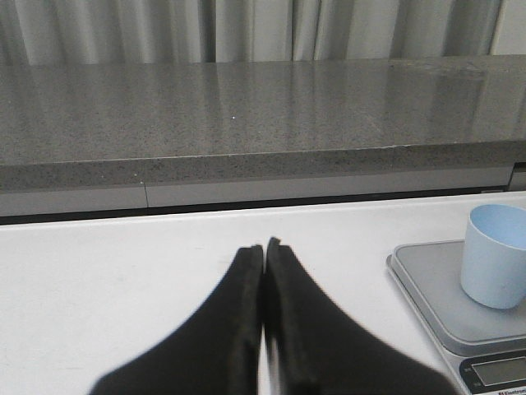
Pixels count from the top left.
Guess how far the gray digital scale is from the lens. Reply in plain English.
Its depth is about 367 mm.

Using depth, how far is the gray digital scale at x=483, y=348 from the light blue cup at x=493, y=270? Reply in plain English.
I'd say 71 mm.

